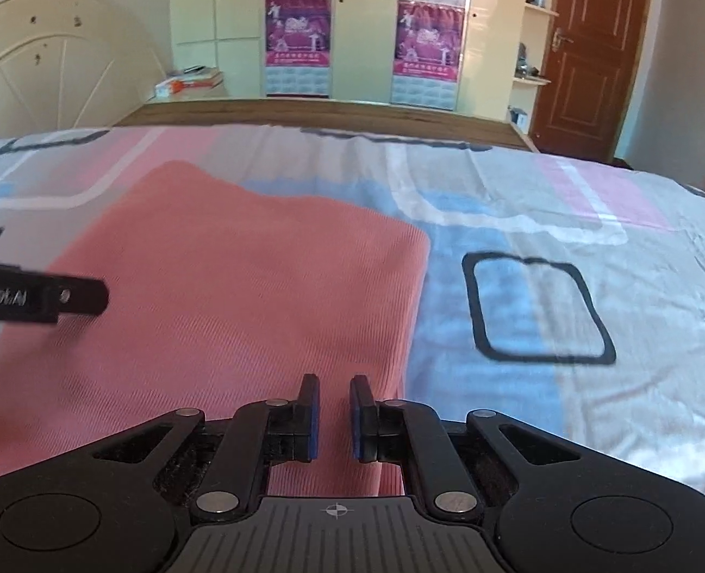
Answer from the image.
1. What's the depth of pixel (229, 31) in this frame in m?
Somewhere near 2.01 m.
2. Which one is less deep in the scene, pixel (337, 454) or pixel (438, 45)?
Pixel (337, 454) is the nearer one.
3. Report the depth value at pixel (285, 24). [m]
About 2.00 m.
4. i need the depth for pixel (273, 38)
[m]
2.05 m, roughly.
5. how about pixel (609, 30), is it farther than 3.6 m from the camera
no
6. What depth does the camera see pixel (459, 347) at in m?
I'd say 0.24 m.
7. Find the real distance, not the image one, between pixel (273, 38) and pixel (229, 31). [m]
It's about 0.28 m.
